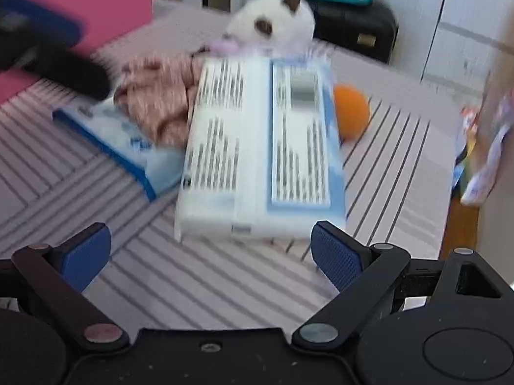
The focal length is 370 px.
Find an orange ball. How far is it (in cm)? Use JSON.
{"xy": [352, 109], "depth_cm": 25.4}
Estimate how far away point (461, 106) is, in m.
1.013
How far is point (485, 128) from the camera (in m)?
0.912
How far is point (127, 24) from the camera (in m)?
0.408
